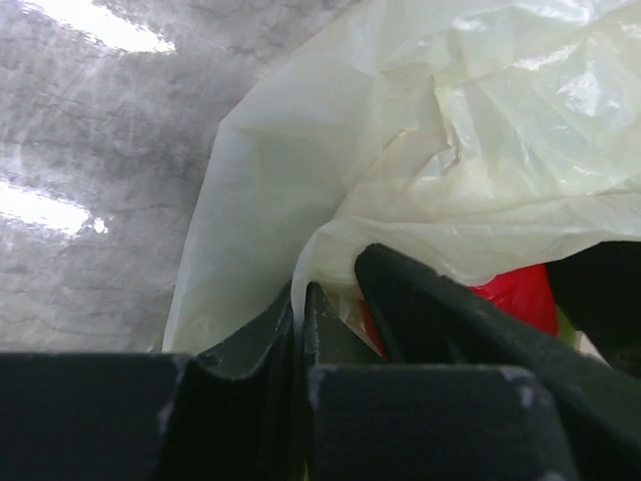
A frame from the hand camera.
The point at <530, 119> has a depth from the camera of 6.4 inches.
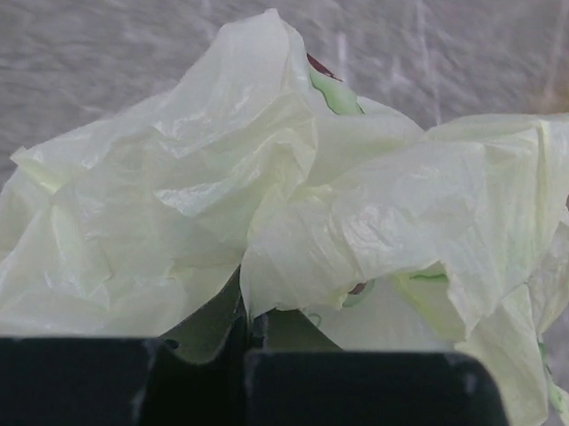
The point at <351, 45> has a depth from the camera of 15.6 inches.
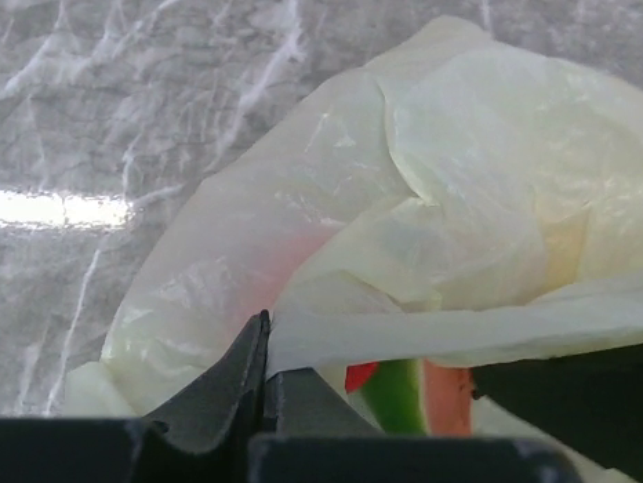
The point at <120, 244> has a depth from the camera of 9.4 inches.
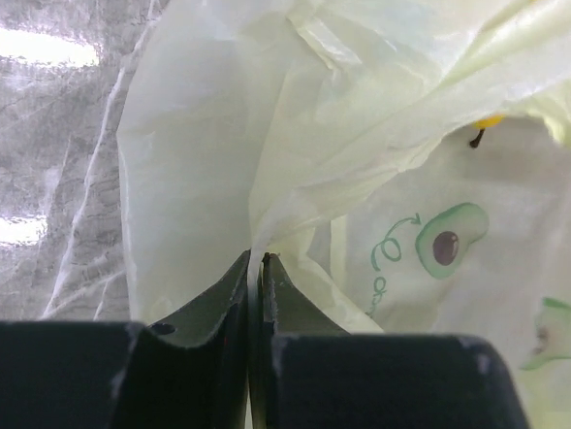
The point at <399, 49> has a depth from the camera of 7.6 inches.
